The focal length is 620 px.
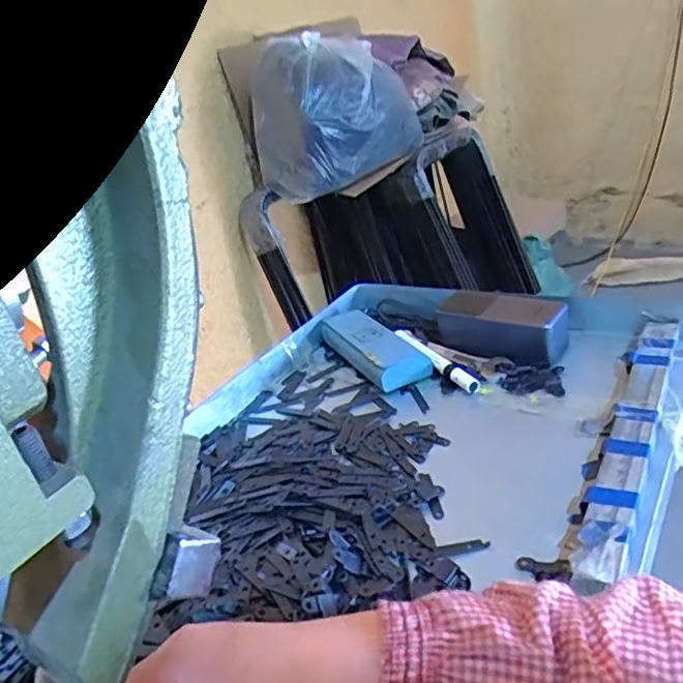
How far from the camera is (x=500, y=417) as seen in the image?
56.9cm

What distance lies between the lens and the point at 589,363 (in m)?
0.616

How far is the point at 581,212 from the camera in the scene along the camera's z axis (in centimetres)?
253.2

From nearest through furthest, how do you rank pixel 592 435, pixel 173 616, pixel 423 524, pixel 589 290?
pixel 173 616, pixel 423 524, pixel 592 435, pixel 589 290

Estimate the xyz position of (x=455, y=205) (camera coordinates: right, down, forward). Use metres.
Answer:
(0.346, -0.411, 1.883)

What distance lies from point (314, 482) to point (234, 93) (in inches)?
48.73

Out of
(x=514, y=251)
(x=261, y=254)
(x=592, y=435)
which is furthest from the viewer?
(x=514, y=251)

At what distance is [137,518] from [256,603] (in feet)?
0.779

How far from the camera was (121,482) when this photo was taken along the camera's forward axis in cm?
20.6

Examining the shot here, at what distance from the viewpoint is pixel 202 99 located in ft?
4.735

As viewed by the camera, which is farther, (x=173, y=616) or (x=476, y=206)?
(x=476, y=206)

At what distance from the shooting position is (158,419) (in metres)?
0.206

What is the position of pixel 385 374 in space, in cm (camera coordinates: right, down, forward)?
(4.4, 3.3, 62.6)

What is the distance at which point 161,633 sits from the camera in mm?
404

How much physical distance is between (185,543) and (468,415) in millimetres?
407

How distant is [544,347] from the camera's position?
1.996 ft

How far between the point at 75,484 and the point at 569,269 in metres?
2.614

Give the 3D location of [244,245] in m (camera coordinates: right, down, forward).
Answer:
(-0.250, -0.247, 1.606)

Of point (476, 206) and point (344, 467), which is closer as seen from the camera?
point (344, 467)

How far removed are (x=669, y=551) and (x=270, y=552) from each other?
1.455 metres

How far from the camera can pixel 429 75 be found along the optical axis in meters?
1.570

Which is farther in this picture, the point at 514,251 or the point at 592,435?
the point at 514,251

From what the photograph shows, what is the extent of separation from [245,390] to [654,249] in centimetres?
235.9
